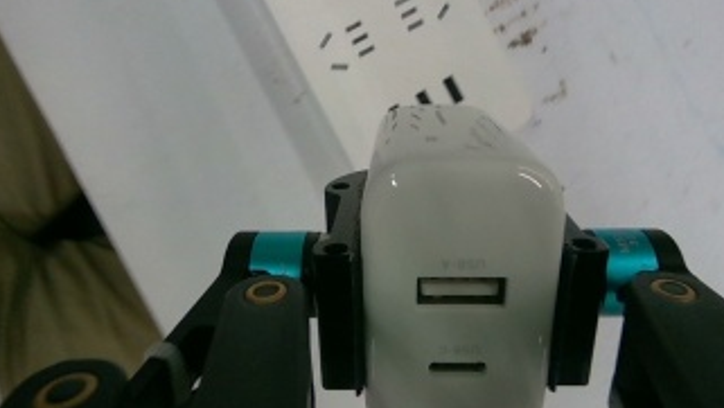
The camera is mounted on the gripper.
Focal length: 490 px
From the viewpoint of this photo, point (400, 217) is 2.8 in away.
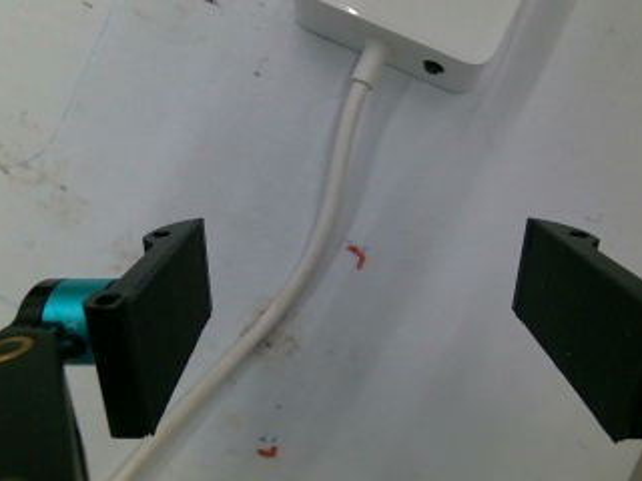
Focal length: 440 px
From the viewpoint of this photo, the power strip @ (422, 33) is 6.4 in away.
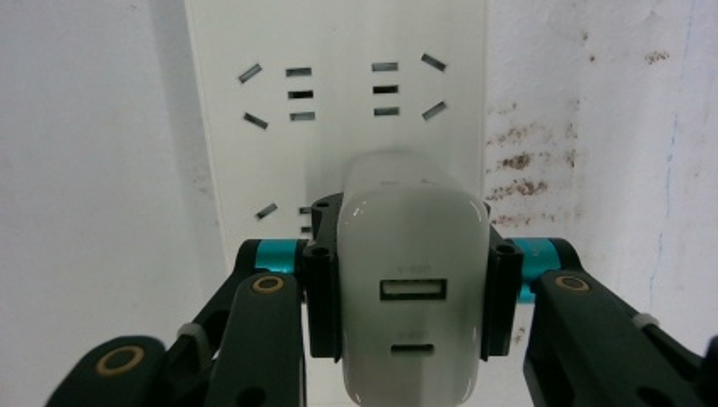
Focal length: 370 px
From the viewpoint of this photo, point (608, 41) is 5.1 in away.
